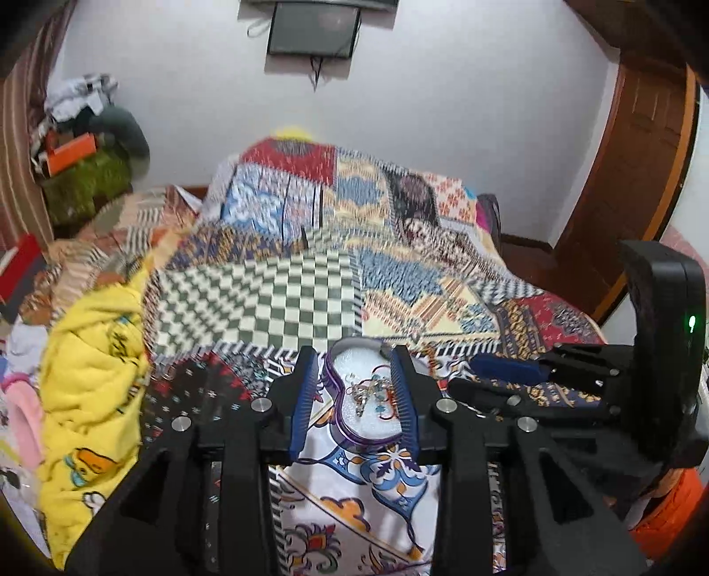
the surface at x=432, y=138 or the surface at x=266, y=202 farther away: the surface at x=432, y=138
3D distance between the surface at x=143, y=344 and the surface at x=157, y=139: 141.1 centimetres
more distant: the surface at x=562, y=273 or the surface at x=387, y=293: the surface at x=562, y=273
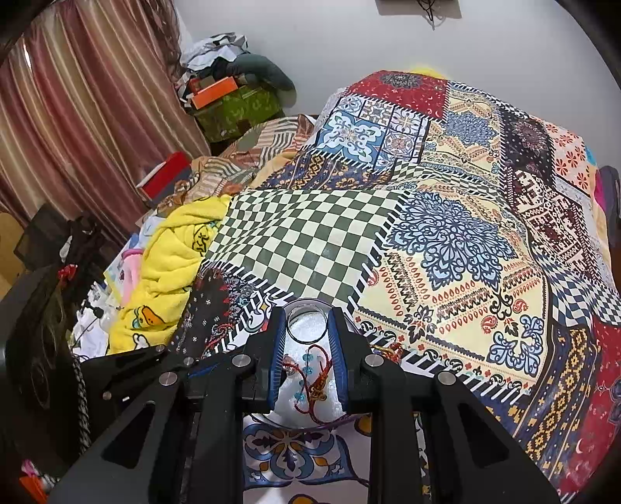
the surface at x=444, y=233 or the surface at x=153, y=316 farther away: the surface at x=153, y=316
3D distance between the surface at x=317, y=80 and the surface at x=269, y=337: 159.4 centimetres
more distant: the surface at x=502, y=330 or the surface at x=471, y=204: the surface at x=471, y=204
